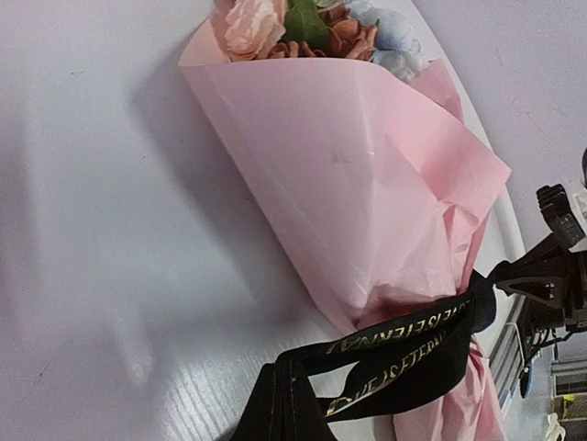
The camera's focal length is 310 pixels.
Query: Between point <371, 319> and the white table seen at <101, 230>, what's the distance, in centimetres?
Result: 13.0
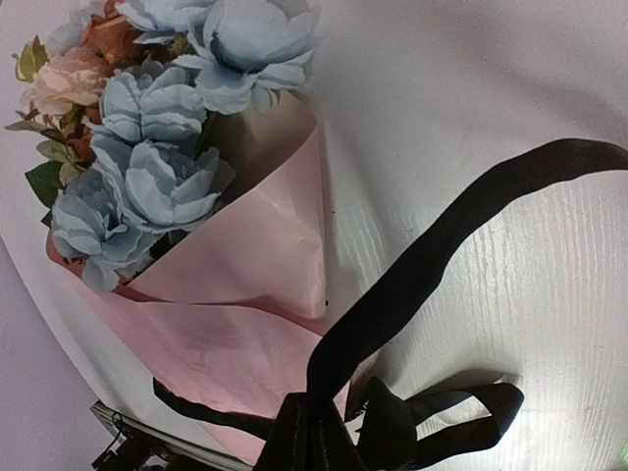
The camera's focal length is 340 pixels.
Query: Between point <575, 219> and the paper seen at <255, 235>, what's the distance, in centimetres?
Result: 15.4
